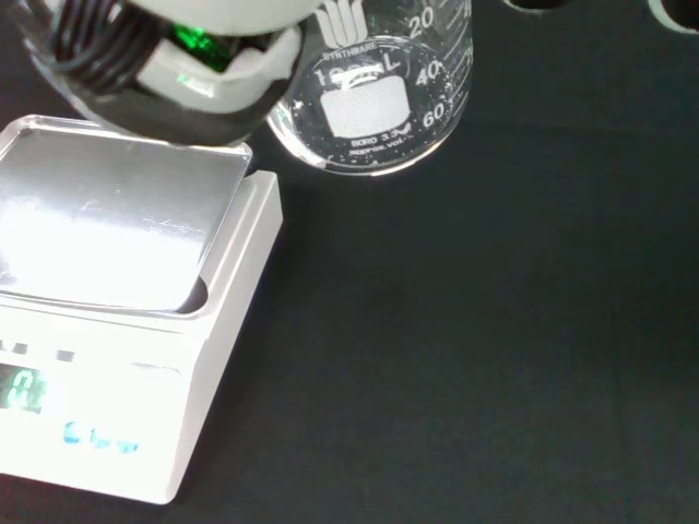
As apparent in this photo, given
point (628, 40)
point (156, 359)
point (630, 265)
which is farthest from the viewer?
point (628, 40)

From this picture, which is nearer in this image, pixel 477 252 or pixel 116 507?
pixel 116 507

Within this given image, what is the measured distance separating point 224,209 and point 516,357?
214mm

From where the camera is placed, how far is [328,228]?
1.669ft

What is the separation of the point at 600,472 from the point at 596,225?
0.191 meters

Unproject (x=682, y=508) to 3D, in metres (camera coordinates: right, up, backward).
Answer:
(0.182, -0.136, -0.372)

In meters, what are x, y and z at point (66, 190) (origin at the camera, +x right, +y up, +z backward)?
(-0.192, 0.049, -0.451)

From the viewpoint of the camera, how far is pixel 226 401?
1.388ft

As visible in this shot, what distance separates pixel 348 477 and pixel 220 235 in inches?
6.81

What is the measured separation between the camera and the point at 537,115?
0.574 metres

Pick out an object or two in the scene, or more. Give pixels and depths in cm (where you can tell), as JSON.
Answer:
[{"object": "beaker", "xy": [378, 99]}, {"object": "balance", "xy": [121, 284], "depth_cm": 39.9}]

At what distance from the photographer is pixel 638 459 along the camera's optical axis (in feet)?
1.279

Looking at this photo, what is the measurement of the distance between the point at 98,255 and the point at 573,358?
12.04 inches

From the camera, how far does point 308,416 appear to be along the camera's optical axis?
1.360ft

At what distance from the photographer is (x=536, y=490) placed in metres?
0.381

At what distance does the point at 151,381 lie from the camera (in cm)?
37.9

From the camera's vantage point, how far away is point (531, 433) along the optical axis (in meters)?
0.401

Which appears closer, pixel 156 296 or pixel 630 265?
pixel 156 296
